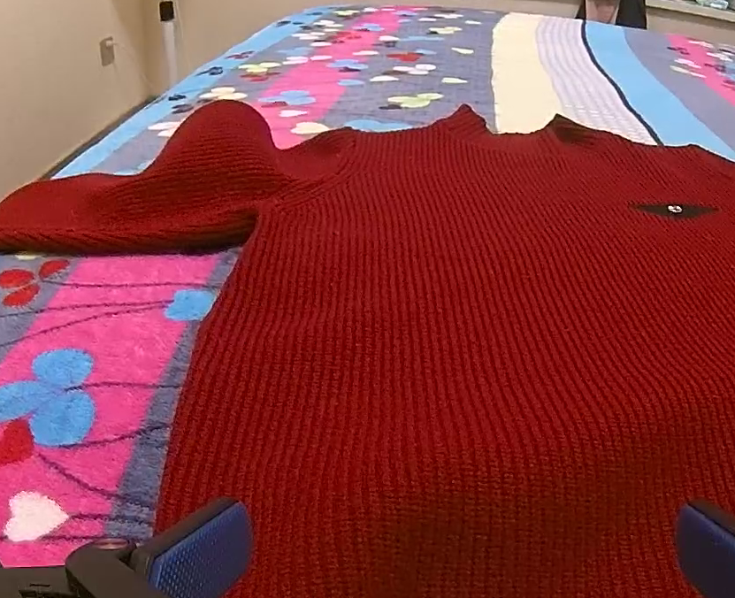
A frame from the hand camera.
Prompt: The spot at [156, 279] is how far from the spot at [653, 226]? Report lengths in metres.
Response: about 0.354 metres

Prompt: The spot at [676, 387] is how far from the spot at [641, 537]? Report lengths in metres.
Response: about 0.099 metres

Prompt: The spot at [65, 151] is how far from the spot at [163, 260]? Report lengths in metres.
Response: about 1.712 metres

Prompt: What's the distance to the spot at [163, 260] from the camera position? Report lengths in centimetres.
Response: about 44.3 centimetres

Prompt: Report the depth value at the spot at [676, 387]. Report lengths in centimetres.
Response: about 29.7 centimetres

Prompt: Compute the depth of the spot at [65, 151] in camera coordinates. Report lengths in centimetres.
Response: about 188.4 centimetres

